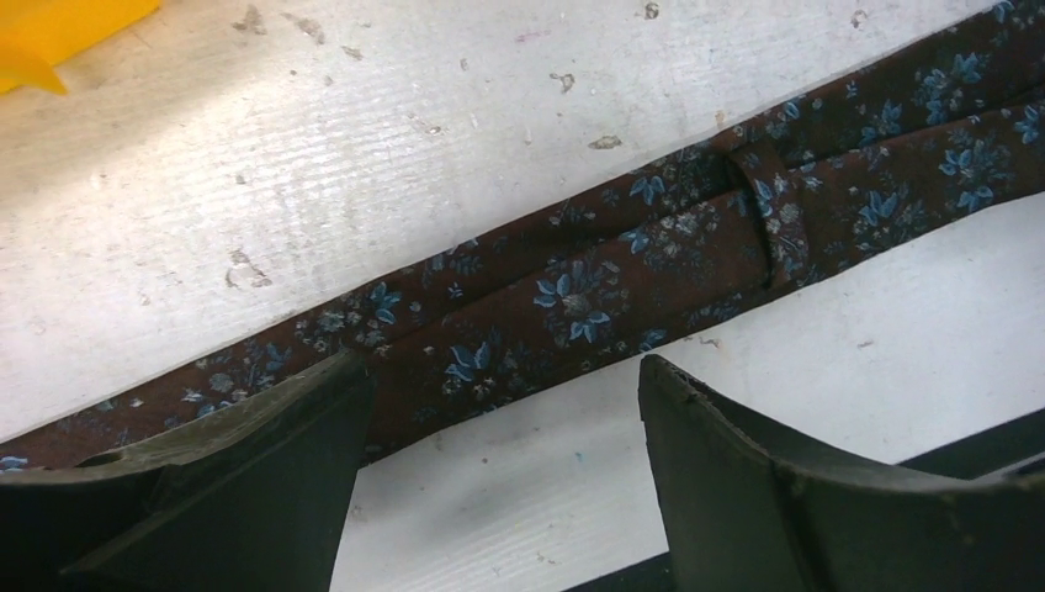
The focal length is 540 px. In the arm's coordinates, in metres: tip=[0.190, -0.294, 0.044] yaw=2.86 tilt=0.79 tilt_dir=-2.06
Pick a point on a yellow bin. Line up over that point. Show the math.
Yellow bin: at (48, 27)
Where the gripper would land: (489, 346)
Gap right in the picture ~ -0.105 m
Gap up in the picture ~ 0.082 m
Picture right, in the arm's axes = (cos(yaw), sin(yaw)) = (cos(2.86), sin(2.86)) = (-0.961, 0.278)
Picture up, in the arm's axes = (-sin(yaw), cos(yaw)) = (-0.278, -0.961)
Move = gap right * picture right + gap up * picture up = -0.105 * (-0.961, 0.278) + 0.082 * (-0.278, -0.961) = (0.078, -0.108) m
Target = tip + move = (0.190, -0.294) + (0.078, -0.108) = (0.268, -0.402) m
Distance to move = sqrt(0.078**2 + (-0.108)**2) = 0.133 m
Lined up to begin with (within 0.02 m)? 0.133 >= 0.02, so no
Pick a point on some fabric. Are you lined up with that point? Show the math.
Fabric: at (905, 147)
Where the gripper would land: (489, 346)
Gap right in the picture ~ 0.147 m
Gap up in the picture ~ 0.067 m
Picture right, in the arm's axes = (cos(yaw), sin(yaw)) = (cos(2.86), sin(2.86)) = (-0.961, 0.278)
Picture up, in the arm's axes = (-sin(yaw), cos(yaw)) = (-0.278, -0.961)
Move = gap right * picture right + gap up * picture up = 0.147 * (-0.961, 0.278) + 0.067 * (-0.278, -0.961) = (-0.160, -0.024) m
Target = tip + move = (0.190, -0.294) + (-0.160, -0.024) = (0.030, -0.318) m
Distance to move = sqrt((-0.160)**2 + (-0.024)**2) = 0.162 m
Lined up (within 0.02 m)? 0.162 >= 0.02, so no
